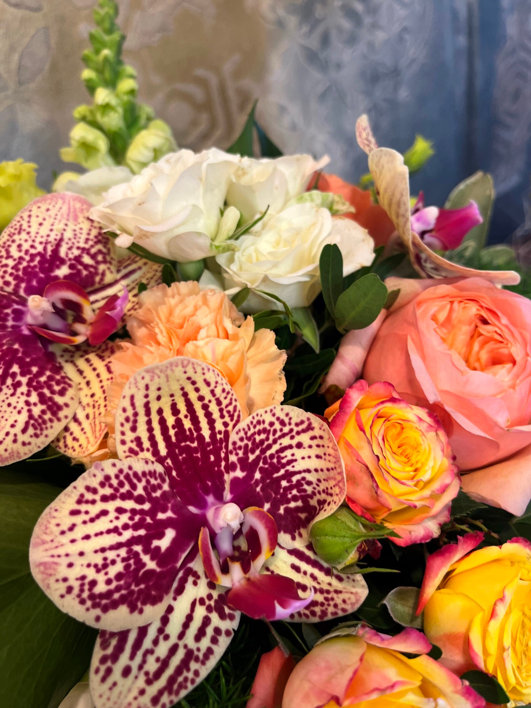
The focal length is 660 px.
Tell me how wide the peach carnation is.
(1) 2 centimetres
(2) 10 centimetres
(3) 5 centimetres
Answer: (3)
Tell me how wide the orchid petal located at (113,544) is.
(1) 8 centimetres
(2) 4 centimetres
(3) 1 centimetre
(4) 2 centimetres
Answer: (2)
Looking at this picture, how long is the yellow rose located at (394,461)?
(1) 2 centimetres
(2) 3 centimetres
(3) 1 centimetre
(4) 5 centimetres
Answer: (4)
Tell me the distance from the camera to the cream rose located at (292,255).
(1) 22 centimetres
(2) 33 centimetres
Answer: (1)
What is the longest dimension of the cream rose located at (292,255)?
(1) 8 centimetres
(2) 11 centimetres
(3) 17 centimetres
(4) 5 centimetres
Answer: (4)
